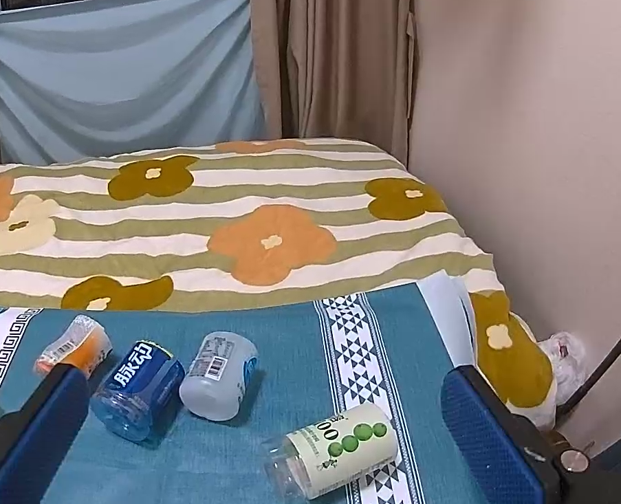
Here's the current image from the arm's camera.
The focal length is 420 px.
range to the wall at (569,55)	706 mm
the spot at (93,222)/the spot at (364,122) closer to camera	The spot at (93,222)
camera depth of the spot at (235,396)	376 mm
the spot at (417,151) z-depth	1473 mm
the spot at (51,207) or the spot at (568,51) nearer camera	The spot at (568,51)
the wall at (569,55) distance from the spot at (417,151)	787 mm
